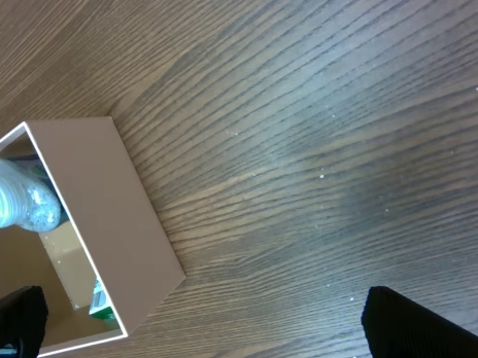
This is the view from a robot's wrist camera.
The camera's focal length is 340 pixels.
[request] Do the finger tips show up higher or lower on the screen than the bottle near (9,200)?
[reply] The finger tips are lower in the image.
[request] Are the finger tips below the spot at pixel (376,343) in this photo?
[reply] No.
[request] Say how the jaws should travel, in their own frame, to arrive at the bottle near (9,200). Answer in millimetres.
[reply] Using the gripper's own axes, the move from the fingertips to the bottle near (9,200) is 147 millimeters to the left, 46 millimeters down and 154 millimeters forward.
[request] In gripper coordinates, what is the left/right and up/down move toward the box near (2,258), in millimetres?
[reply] Aligning the claw with the box near (2,258) in the end effector's frame takes 230 millimeters to the left and 167 millimeters down.
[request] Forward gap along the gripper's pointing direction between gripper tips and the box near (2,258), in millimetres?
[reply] Still 239 millimeters.
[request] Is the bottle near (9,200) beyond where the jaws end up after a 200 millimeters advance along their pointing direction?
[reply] no
